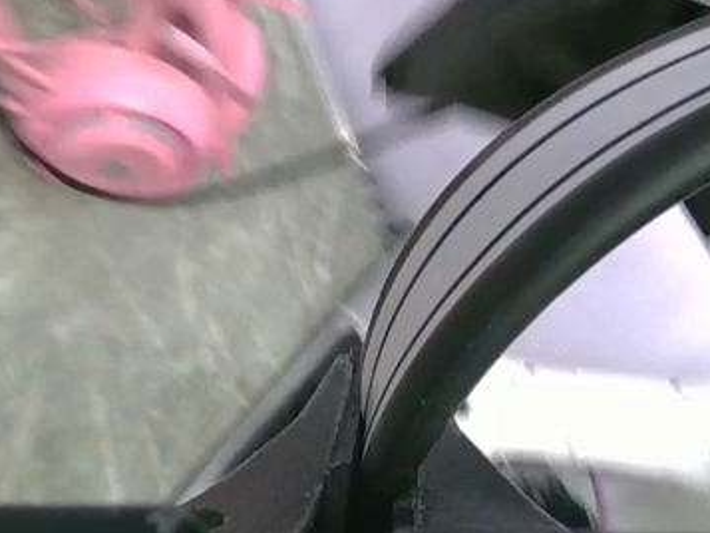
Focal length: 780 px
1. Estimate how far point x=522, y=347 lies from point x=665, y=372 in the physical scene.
The 3D distance between point x=665, y=372 and point x=522, y=347 comes to 15.9 centimeters.
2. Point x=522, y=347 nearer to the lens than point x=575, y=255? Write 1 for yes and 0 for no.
0
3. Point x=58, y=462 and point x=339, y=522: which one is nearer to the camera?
Between point x=58, y=462 and point x=339, y=522, the lens is nearest to point x=339, y=522.
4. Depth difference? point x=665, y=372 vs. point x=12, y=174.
With point x=12, y=174 set to zero depth, point x=665, y=372 sits at 33.7 centimeters.
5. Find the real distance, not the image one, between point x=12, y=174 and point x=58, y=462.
Measured in 3D, the distance from point x=12, y=174 to point x=58, y=462 is 16.7 centimeters.
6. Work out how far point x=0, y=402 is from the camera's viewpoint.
The camera depth at point x=0, y=402 is 43.3 centimeters.
